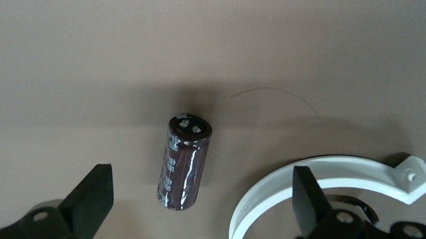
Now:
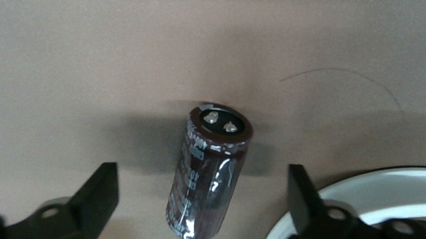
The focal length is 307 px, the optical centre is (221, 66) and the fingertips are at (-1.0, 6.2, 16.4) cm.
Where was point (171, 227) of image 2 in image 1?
[160, 200]
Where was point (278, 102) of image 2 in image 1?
[230, 111]
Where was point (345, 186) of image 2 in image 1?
[284, 170]
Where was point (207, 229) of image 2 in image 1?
[185, 200]
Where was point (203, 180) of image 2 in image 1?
[179, 165]
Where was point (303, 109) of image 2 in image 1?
[248, 115]
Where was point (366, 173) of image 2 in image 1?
[298, 160]
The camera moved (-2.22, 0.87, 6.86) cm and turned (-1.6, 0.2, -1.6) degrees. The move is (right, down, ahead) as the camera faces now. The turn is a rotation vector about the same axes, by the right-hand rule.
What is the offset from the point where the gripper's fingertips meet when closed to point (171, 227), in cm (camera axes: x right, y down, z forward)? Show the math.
Match in image 1: (160, 200)
Lens distortion: small
Corrected for the turn = (160, 200) rotated by (1.6, -0.2, 1.6) degrees = (156, 188)
Parallax in y = 188 − 227 = -39 px
Pixels from centre = 188 − 66 = 122 px
Depth = (focal length × move down − pixels from centre × move ahead) / parallax = (307 × 0.87 − 122 × 6.86) / (-39) = (267.09 − 836.92) / (-39) = -569.83 / (-39) = 14.6 cm
Right of the camera = (x − centre x) × depth / focal length = (171 − 221) × 14.6 / 307 = -2.4 cm
Down from the camera = (y − centre y) × depth / focal length = (227 − 66) × 14.6 / 307 = 7.7 cm
From the fingertips = (right, down, depth) − fingertips = (-2.4, 7.7, 14.6) − (-1.0, 6.2, 16.4) = (-1.4, 1.5, -1.8) cm
Between the fingers? maybe
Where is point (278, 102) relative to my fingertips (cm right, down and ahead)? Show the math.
Match in image 1: (230, 111)
Lens distortion: small
Corrected for the turn = (230, 111) rotated by (1.6, -0.2, 1.6) degrees = (228, 102)
Parallax in x = 228 − 278 = -50 px
Pixels from centre = 228 − 221 = 7 px
Depth = (focal length × move right − pixels from centre × move ahead) / parallax = (307 × (-2.22) − 7 × 6.86) / (-50) = (-681.54 − 48.02) / (-50) = -729.56 / (-50) = 14.6 cm
Right of the camera = (x − centre x) × depth / focal length = (278 − 221) × 14.6 / 307 = 2.7 cm
Down from the camera = (y − centre y) × depth / focal length = (102 − 66) × 14.6 / 307 = 1.7 cm
From the fingertips = (right, down, depth) − fingertips = (2.7, 1.7, 14.6) − (-1.0, 6.2, 16.4) = (3.7, -4.5, -1.8) cm
Between the fingers? no
